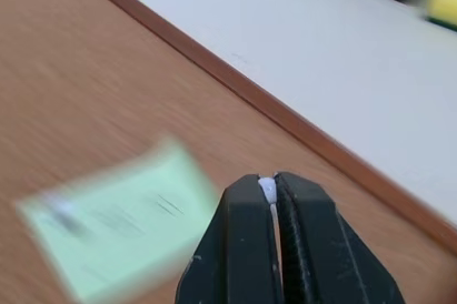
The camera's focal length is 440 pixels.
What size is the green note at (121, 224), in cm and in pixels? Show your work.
Physical span: about 7.5 cm
Endpoints: (51, 264), (206, 176)
Span in pixels = sqrt((206 - 51)^2 + (264 - 176)^2) = 178 px
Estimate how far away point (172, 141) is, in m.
0.212
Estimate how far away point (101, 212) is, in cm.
17.1
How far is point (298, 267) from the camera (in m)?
0.068
